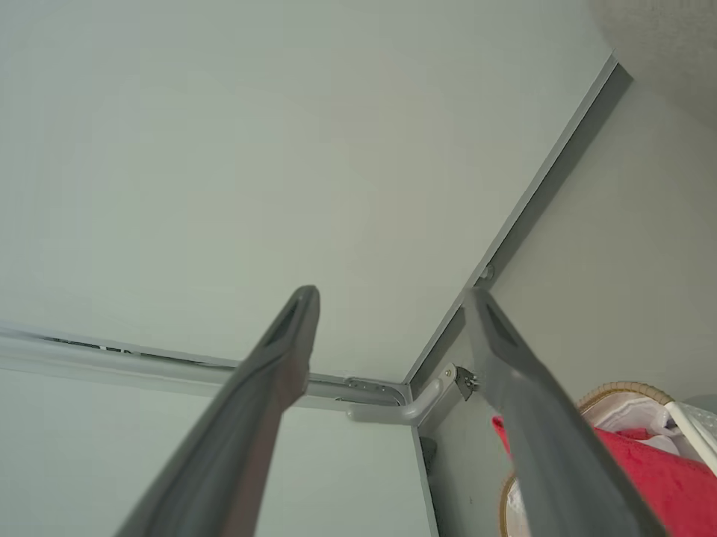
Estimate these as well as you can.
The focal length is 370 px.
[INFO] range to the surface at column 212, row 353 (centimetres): 87.3
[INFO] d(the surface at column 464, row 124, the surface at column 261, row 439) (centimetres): 62.3
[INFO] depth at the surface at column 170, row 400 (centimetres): 73.8
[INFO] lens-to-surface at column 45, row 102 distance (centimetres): 52.6
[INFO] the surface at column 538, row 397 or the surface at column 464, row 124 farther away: surface at column 464, row 124
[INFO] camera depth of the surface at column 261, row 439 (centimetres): 7.1
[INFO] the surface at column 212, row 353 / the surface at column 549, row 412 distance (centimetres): 90.5
